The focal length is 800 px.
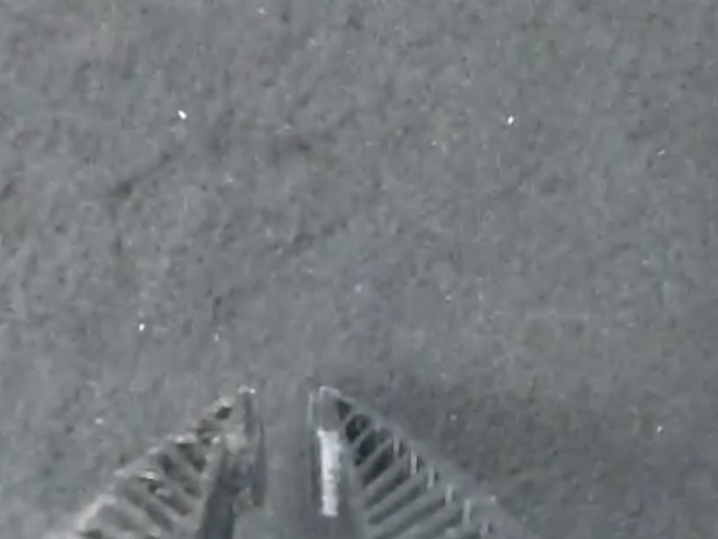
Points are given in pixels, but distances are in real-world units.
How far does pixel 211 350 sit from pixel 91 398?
22mm

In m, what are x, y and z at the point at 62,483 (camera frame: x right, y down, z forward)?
(-0.051, 0.037, 0.136)

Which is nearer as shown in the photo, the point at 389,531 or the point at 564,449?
the point at 389,531

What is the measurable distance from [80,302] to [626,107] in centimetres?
10.3

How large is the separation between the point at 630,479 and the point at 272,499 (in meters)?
0.063

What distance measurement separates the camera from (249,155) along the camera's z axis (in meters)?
0.143

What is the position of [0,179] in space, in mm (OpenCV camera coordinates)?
(-63, -16, 140)

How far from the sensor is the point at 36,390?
5.41 inches

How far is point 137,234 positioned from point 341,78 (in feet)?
0.149

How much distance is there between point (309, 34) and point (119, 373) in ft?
0.225

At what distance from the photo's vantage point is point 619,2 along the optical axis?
5.89 inches

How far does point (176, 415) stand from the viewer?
0.138m

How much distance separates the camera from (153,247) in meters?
0.141

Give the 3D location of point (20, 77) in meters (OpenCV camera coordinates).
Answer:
(-0.059, -0.034, 0.142)

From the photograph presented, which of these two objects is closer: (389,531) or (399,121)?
(389,531)

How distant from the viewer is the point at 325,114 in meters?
0.145

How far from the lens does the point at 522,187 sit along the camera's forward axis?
0.145 meters

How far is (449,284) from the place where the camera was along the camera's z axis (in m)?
0.143

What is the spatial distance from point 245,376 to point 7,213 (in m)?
0.050

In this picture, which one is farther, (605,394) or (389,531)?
(605,394)

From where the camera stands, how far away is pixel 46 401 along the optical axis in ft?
0.450
